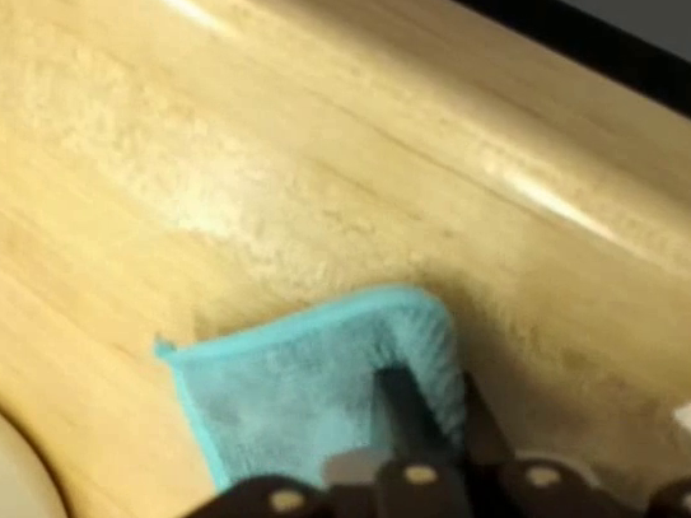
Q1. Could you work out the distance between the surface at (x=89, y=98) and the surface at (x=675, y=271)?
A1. 12.2 centimetres

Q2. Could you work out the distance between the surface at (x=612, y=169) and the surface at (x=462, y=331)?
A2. 3.9 centimetres

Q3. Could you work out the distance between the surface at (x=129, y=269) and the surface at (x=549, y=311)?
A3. 10.1 centimetres

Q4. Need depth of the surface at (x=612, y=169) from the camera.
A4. 14.3 centimetres

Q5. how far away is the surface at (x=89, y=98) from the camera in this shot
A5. 19.7 centimetres

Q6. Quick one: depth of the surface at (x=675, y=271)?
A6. 14.0 centimetres

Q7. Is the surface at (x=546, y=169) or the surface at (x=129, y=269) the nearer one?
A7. The surface at (x=546, y=169)

